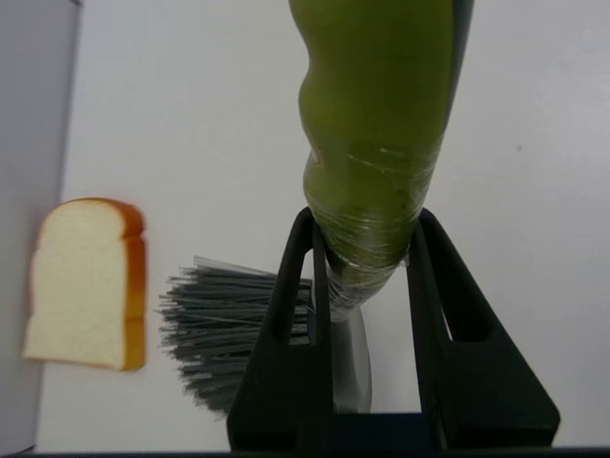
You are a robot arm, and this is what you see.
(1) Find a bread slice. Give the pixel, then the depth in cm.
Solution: <86, 283>, 36.5 cm
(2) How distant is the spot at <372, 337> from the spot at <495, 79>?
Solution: 19.1 cm
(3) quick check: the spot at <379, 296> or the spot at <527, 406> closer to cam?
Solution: The spot at <527, 406>
